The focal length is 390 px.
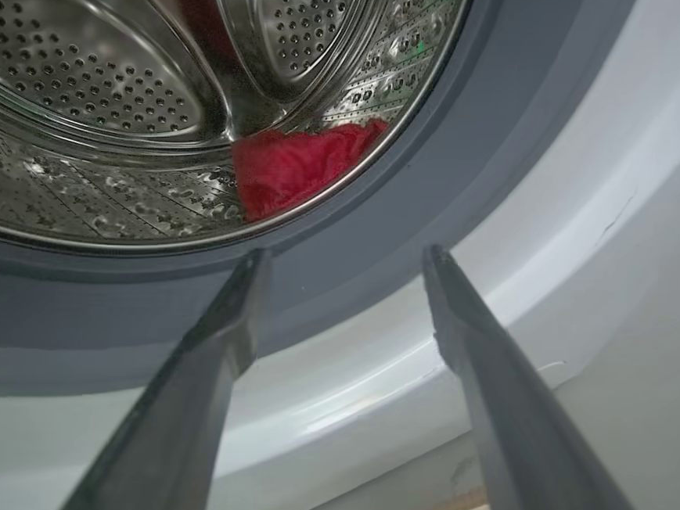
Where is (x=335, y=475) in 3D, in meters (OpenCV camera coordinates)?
(-0.004, 0.196, 0.351)

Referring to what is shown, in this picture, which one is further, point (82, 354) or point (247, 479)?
point (247, 479)

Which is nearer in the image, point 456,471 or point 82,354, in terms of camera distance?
point 82,354

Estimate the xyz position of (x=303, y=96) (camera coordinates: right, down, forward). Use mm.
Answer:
(-50, -213, 510)

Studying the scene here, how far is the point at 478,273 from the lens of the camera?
23.7cm

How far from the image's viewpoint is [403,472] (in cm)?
43.2

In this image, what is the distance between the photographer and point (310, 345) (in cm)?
22.9

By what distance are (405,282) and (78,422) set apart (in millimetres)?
181

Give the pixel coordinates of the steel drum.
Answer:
(53,83)

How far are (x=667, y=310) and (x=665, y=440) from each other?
19.5 centimetres

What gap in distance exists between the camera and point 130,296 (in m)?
0.202

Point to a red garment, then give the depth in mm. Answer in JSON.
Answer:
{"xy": [294, 168], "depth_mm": 293}

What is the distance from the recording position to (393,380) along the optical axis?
0.868ft

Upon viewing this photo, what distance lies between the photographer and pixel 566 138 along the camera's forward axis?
0.599 ft

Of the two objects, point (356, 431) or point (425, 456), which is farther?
point (425, 456)

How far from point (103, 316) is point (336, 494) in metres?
0.328

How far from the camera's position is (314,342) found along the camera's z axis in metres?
0.230

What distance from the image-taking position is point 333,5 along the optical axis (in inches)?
17.88

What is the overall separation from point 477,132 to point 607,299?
8.08 inches
